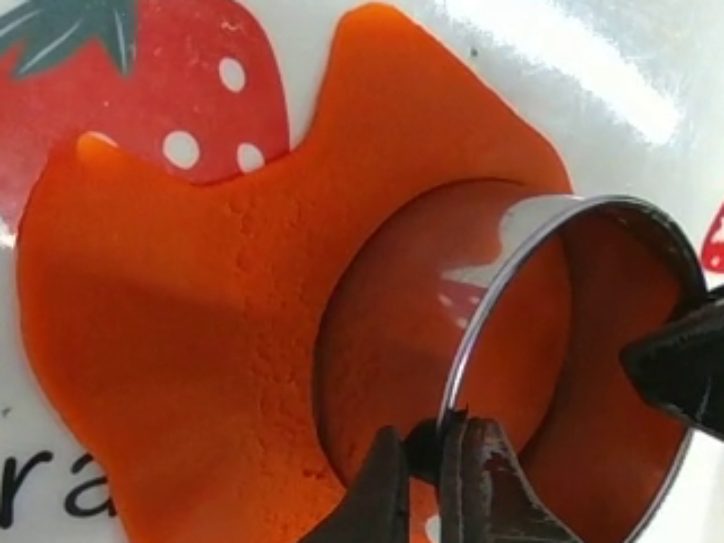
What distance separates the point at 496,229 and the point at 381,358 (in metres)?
0.027

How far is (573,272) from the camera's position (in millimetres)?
188

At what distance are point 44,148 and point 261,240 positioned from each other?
0.117 feet

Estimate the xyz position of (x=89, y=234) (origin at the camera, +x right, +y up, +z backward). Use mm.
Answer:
(-36, 5, -136)

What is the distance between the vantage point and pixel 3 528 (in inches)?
5.39

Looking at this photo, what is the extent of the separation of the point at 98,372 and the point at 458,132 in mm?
74

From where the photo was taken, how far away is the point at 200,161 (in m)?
0.144

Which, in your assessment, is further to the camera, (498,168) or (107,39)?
(498,168)

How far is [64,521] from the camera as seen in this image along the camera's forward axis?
14.2 centimetres

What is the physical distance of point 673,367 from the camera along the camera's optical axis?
17.0 centimetres

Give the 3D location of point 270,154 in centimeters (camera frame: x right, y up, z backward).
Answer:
(-1.3, 1.7, -15.1)

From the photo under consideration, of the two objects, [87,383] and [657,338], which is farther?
[657,338]

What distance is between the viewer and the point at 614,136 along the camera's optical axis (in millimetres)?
201

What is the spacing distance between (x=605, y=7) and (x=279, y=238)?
8.4cm

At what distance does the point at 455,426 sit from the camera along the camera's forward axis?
13.9cm

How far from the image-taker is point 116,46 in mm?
133

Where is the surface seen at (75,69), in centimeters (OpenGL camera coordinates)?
(-3.6, 2.6, -13.0)

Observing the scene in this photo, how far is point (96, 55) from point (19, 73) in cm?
1.0

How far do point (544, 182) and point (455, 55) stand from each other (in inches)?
1.33

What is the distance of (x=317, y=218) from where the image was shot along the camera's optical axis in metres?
0.158
